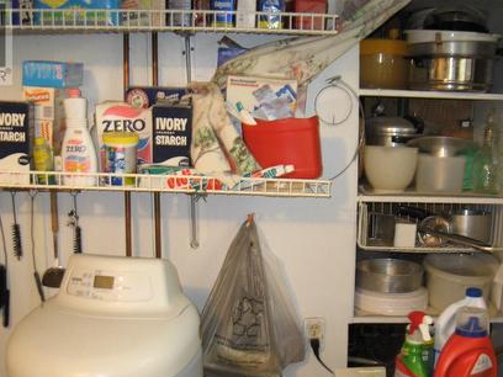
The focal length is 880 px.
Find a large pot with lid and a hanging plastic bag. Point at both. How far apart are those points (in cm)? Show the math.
Large pot with lid: pixel (451, 59), depth ≈ 236.2 cm
Hanging plastic bag: pixel (250, 314), depth ≈ 233.8 cm
Gap in the image plane ≈ 87.0 cm
Depth gap = 236.2 - 233.8 = 2.4 cm
Total distance = √(gap in the image plane² + depth gap²) = √(87.0² + 2.4²) = 87.0 cm
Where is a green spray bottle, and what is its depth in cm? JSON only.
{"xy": [413, 370], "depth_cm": 194.6}
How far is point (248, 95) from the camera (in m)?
2.211
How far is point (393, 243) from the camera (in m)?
2.466
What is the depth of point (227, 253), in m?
2.408
